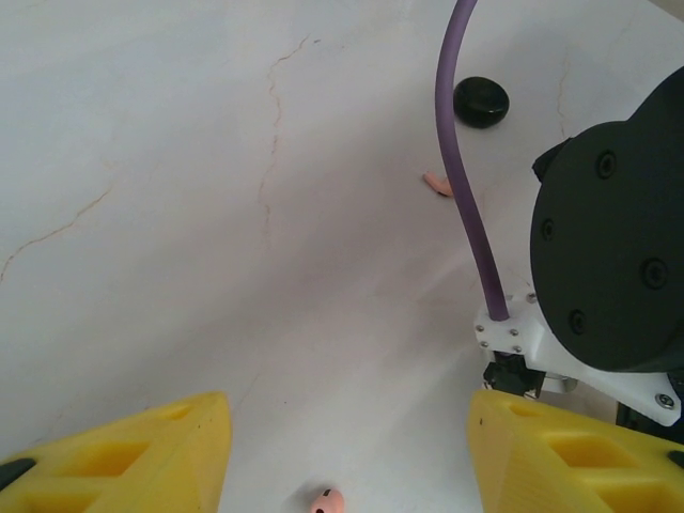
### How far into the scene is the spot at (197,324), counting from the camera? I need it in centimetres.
25 cm

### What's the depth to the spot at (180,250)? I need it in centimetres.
27 cm

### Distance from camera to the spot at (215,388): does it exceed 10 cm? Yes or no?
yes

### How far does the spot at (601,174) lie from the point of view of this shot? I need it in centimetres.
10 cm

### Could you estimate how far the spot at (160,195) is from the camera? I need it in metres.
0.29 m

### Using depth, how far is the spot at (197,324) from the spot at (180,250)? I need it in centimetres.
5 cm

